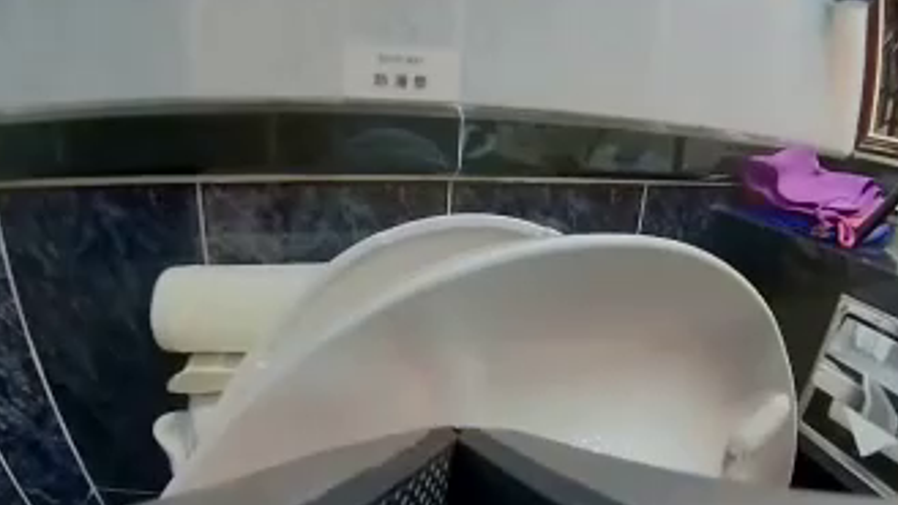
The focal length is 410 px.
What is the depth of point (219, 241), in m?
0.352
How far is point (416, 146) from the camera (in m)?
0.369
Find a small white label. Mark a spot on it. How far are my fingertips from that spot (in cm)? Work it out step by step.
Where the fingertips would meet: pixel (479, 408), depth ≈ 11.0 cm
Small white label: pixel (378, 75), depth ≈ 34.7 cm
Ahead = object depth - fingertip depth = 34.7 - 11.0 = 23.7 cm
Right of the fingertips ≈ -7.2 cm
Down from the fingertips ≈ -18.0 cm
Straight-line distance = √(ahead² + right² + down²) = √(23.7² + (-7.2)² + (-18.0)²) = 30.6 cm
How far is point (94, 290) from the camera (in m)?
0.331
